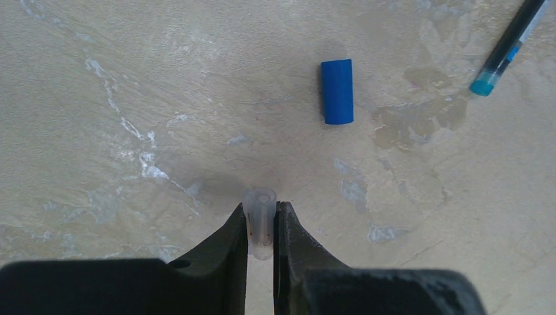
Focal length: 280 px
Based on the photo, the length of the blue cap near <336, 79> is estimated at 3 cm.
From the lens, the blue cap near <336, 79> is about 13 cm away.
